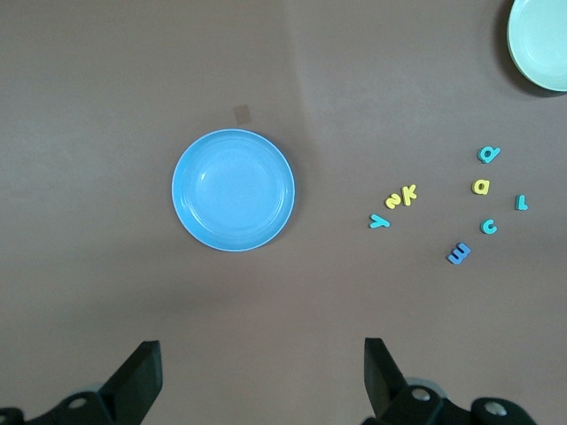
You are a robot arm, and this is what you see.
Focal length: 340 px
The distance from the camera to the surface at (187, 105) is 55.4 cm.
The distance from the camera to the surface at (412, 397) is 10.3 cm.
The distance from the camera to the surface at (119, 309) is 60.4 cm.
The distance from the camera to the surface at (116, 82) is 54.7 cm.
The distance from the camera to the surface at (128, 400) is 11.9 cm.
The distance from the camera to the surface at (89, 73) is 54.3 cm.
